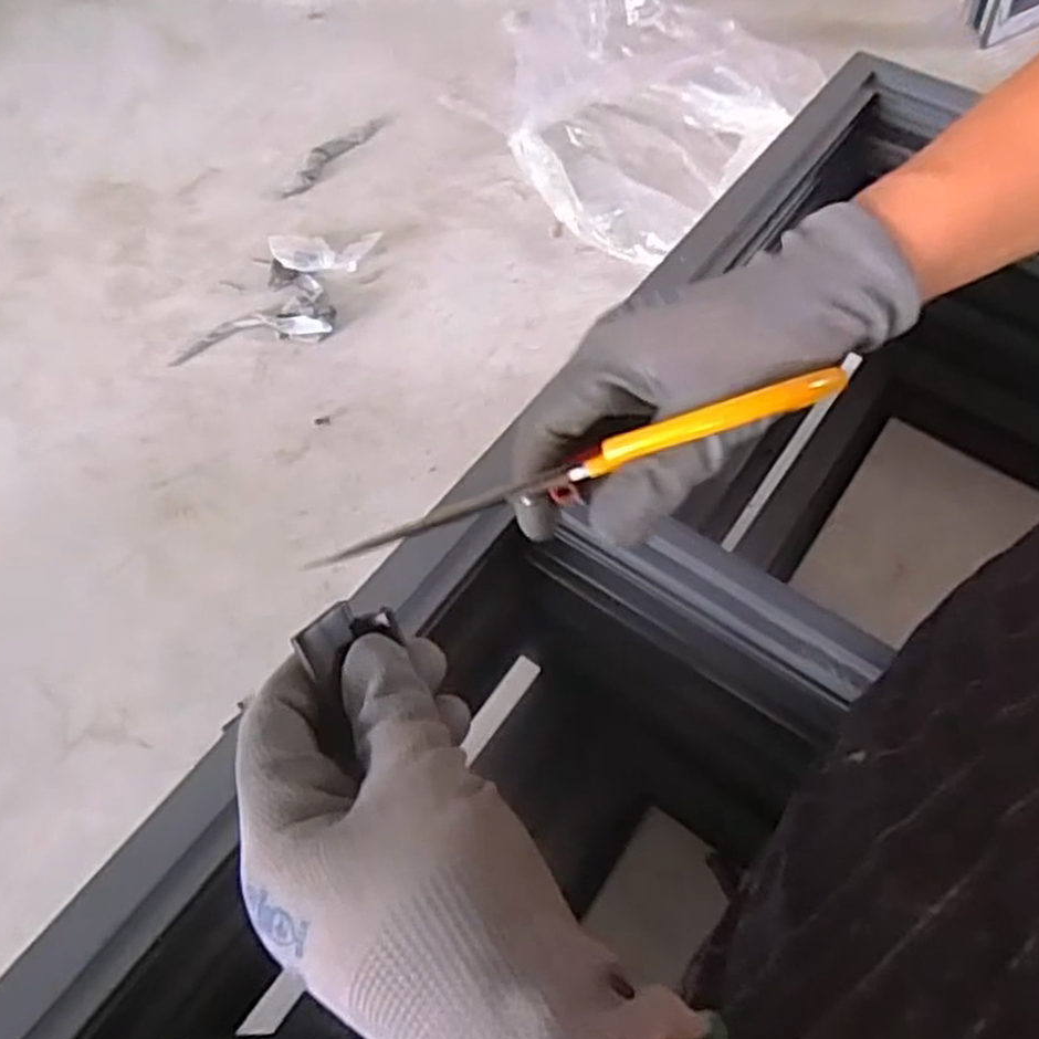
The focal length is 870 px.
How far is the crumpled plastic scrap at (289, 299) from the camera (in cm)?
113.9
